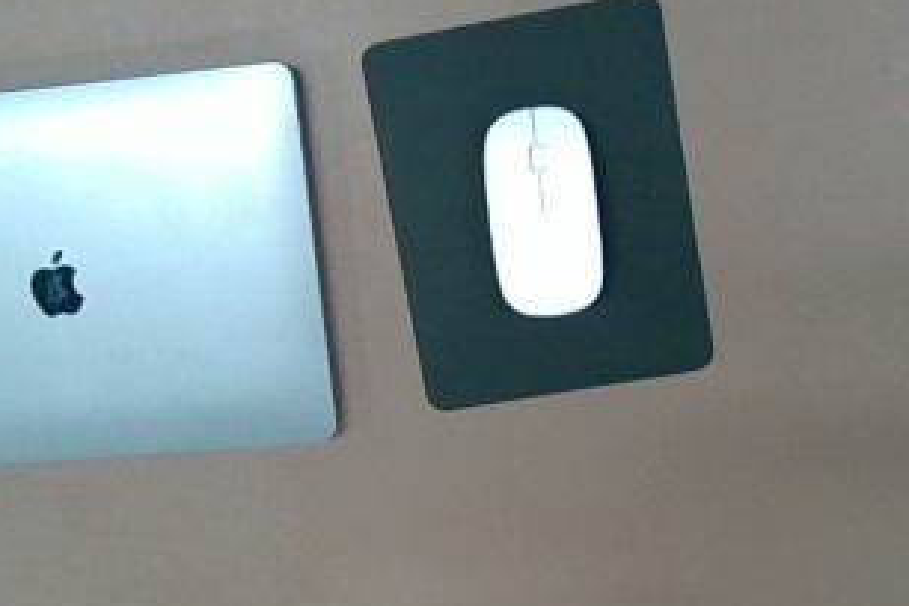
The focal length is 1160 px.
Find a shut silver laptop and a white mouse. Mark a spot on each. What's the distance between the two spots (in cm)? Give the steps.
Shut silver laptop: pixel (57, 274), depth ≈ 65.2 cm
White mouse: pixel (548, 209), depth ≈ 62.1 cm
Gap in the image plane ≈ 27.9 cm
Depth gap = 65.2 − 62.1 = 3.1 cm
Total distance = √(gap in the image plane² + depth gap²) = √(27.9² + 3.1²) = 28.1 cm
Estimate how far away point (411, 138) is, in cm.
63.5
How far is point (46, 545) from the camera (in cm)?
68.8
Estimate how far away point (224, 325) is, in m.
0.65
